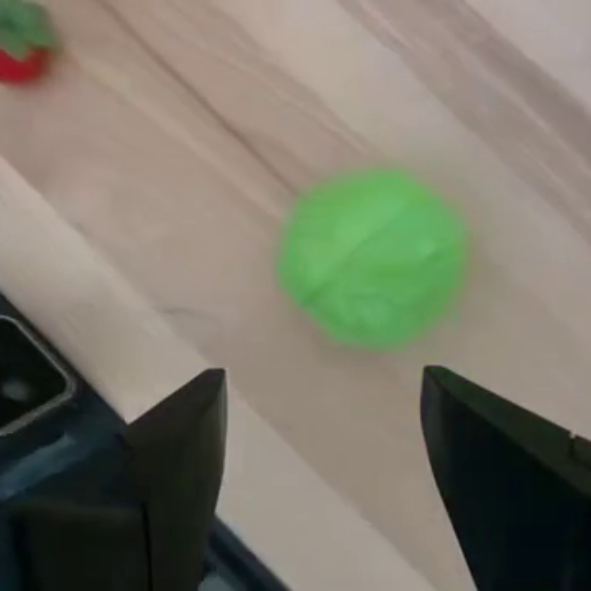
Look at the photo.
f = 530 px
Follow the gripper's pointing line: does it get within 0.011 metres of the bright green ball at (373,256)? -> Nope.
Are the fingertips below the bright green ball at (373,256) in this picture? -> Yep.
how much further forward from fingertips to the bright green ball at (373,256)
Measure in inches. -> About 1.2 inches.
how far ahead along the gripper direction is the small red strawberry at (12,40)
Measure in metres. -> About 0.100 metres.
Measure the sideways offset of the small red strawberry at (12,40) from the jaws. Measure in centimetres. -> Left 9.7 centimetres.
